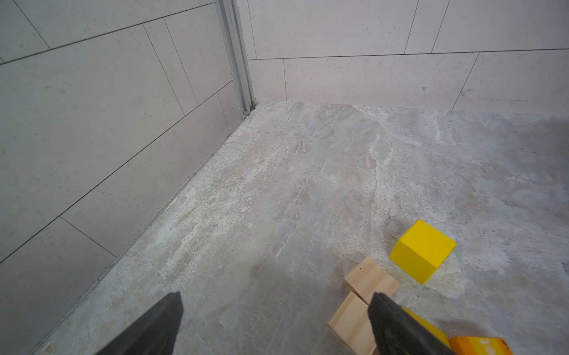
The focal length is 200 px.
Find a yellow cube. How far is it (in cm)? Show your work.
Position in the image: (421, 249)
Edge pixels: (404, 270), (437, 230)
Size in pixels = √((437 − 404)² + (270 − 230)²) = 52 px
Actual size ≈ 4.1 cm
Distance = focal length × actual size ÷ size in pixels = 200 × 4.1 ÷ 52 = 15.8 cm
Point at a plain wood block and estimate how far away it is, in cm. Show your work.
Position in the image: (368, 280)
Edge pixels: (359, 295), (384, 269)
Size in pixels = √((384 − 359)² + (295 − 269)²) = 36 px
Actual size ≈ 3.0 cm
Distance = focal length × actual size ÷ size in pixels = 200 × 3.0 ÷ 36 = 16.7 cm
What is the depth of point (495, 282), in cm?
16.1
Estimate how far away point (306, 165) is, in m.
0.287
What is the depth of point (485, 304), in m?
0.152
